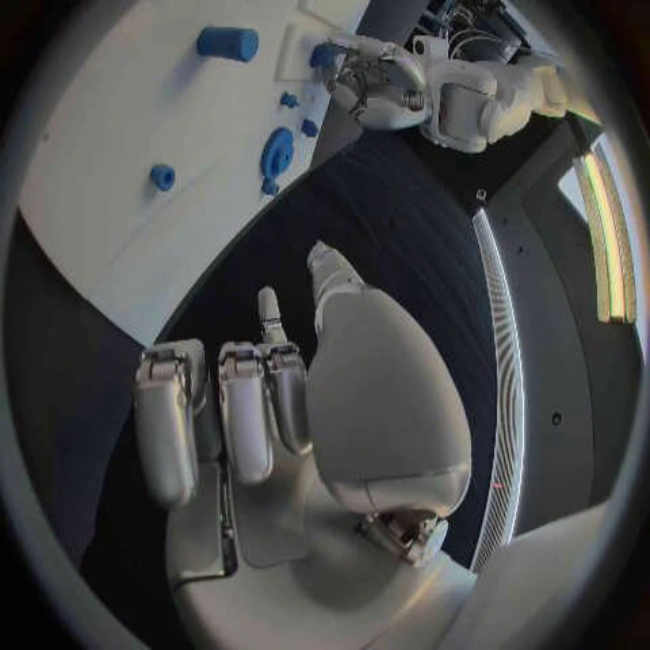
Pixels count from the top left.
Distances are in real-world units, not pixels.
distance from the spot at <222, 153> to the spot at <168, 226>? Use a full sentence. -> The direct distance between the spot at <222, 153> and the spot at <168, 226> works out to 2.8 in.
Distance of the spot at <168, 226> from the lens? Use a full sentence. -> From the viewpoint of this photo, the spot at <168, 226> is 4.4 in away.
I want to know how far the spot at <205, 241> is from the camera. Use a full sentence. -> Looking through the camera, the spot at <205, 241> is about 6.9 in away.
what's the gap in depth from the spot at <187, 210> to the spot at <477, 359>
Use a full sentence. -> Relative to the camera, the spot at <477, 359> is deeper than the spot at <187, 210> by 31.5 in.
